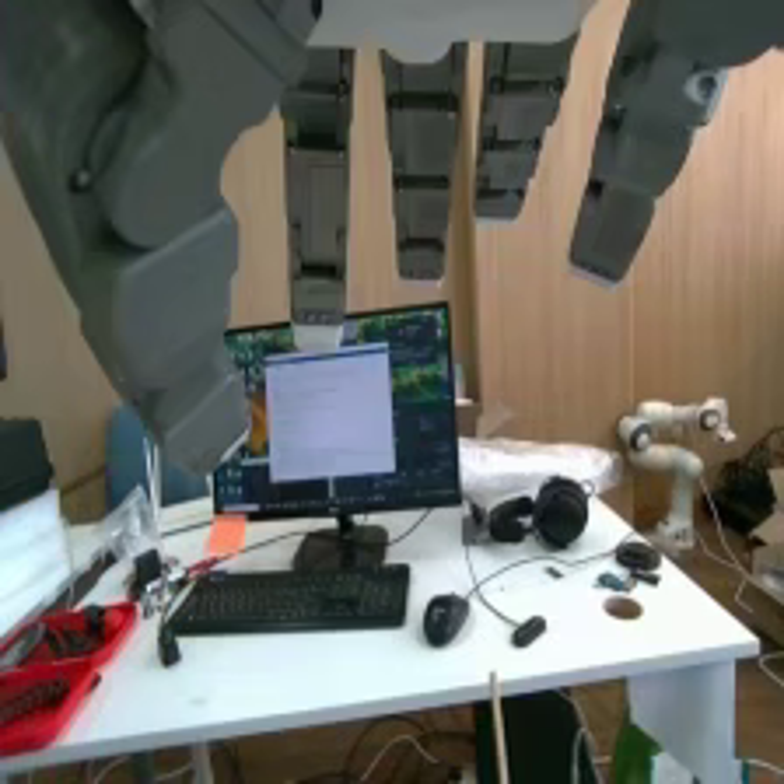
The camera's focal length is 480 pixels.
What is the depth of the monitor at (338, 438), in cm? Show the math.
Real span ≈ 45.9 cm
Opposite edges: (246, 445), (456, 430)
Span in pixels = √((456 − 246)² + (445 − 430)²) = 211 px
Distance = focal length × real span ÷ span in pixels = 480 × 45.9 ÷ 211 = 104.4 cm
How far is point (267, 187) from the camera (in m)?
2.717
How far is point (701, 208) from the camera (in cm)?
272.0
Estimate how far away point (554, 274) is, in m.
2.593
